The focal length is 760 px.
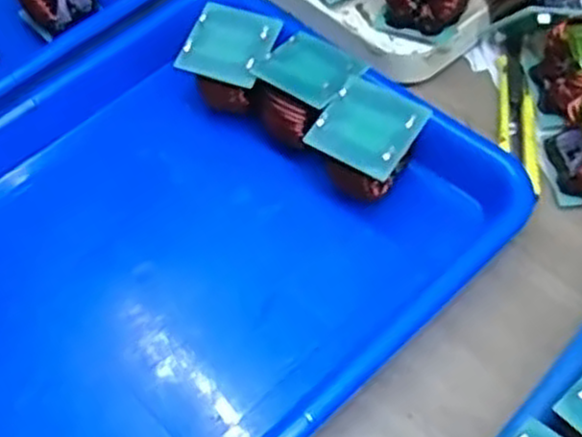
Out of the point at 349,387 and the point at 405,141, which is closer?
the point at 349,387

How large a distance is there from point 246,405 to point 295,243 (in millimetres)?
90

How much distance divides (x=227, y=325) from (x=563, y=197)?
18.3cm

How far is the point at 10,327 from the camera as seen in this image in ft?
1.245

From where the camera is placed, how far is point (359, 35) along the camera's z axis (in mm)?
446

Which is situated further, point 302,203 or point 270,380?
point 302,203

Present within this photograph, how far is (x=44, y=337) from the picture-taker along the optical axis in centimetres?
37.5

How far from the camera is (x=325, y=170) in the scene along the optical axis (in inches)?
16.38

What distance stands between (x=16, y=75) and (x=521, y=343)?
0.315m

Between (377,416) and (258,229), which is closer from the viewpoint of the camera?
(377,416)

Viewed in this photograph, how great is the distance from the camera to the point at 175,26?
470mm

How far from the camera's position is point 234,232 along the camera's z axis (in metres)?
0.401

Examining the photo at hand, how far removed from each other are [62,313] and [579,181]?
0.267m

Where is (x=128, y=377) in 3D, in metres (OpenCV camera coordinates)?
(-0.077, 0.075, 0.357)

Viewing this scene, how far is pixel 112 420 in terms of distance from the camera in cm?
34.5

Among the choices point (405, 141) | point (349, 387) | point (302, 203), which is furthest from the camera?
point (302, 203)

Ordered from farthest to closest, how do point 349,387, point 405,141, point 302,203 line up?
point 302,203
point 405,141
point 349,387

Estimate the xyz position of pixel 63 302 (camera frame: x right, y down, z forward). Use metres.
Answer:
(-0.116, 0.043, 0.384)

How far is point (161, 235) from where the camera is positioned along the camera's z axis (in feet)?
1.323

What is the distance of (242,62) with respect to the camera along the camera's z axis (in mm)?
409

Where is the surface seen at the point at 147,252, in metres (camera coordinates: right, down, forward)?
(-0.076, 0.018, 0.399)

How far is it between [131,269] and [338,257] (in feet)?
0.352

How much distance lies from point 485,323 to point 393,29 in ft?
0.576
